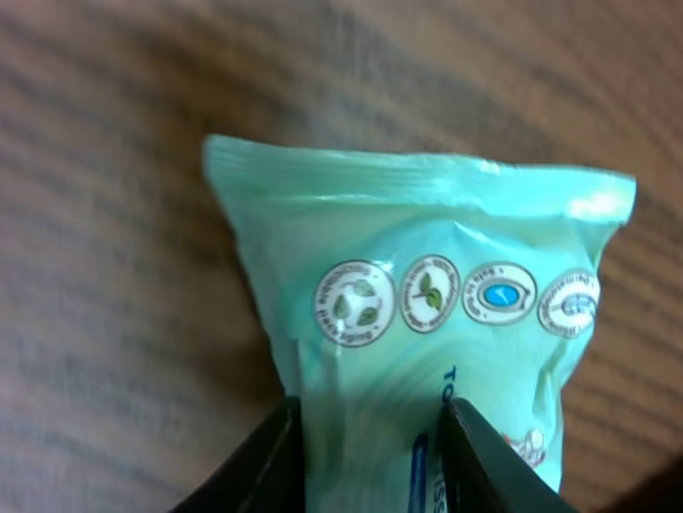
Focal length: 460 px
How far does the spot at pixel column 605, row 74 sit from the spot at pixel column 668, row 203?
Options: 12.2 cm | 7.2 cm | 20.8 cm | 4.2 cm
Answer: 4.2 cm
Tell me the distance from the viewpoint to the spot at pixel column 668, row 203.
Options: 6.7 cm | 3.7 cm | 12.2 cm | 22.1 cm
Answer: 12.2 cm
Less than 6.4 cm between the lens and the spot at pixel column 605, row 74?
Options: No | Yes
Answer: No
